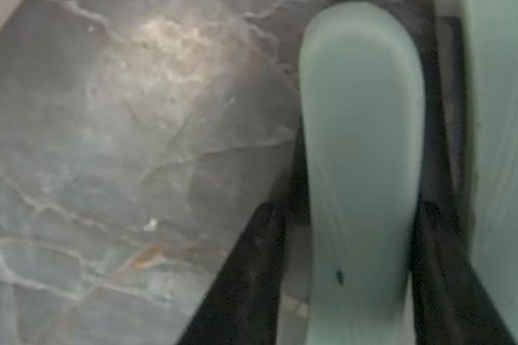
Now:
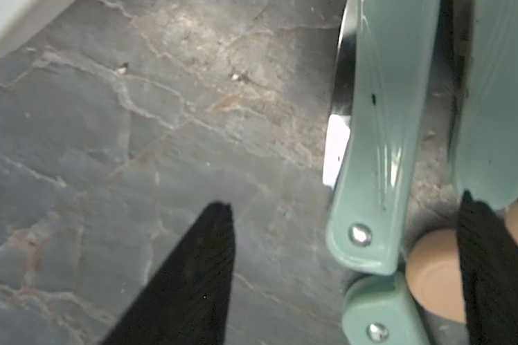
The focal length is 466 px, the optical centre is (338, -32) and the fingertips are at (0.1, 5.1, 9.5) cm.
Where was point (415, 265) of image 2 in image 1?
out of view
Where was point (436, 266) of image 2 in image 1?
out of view
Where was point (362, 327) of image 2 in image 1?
out of view
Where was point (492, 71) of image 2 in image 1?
[506, 190]
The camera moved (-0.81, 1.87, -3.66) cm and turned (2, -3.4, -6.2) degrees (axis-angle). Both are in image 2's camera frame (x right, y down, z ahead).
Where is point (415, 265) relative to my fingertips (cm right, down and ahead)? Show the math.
Match in image 1: out of view, so can't triangulate
Estimated depth ≈ 13.1 cm
Right of the camera ≈ 2.2 cm
Down from the camera ≈ 7.8 cm
Offset = (right, down, depth) − fingertips = (2.2, 7.8, 13.1) − (0.1, 5.1, 9.5) = (2.1, 2.7, 3.6) cm
Between the fingers? no
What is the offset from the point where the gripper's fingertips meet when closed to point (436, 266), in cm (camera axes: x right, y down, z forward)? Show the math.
Match in image 1: out of view, so can't triangulate
Estimated depth ≈ 12.9 cm
Right of the camera ≈ 2.7 cm
Down from the camera ≈ 7.7 cm
Offset = (right, down, depth) − fingertips = (2.7, 7.7, 12.9) − (0.1, 5.1, 9.5) = (2.6, 2.6, 3.4) cm
Between the fingers? no
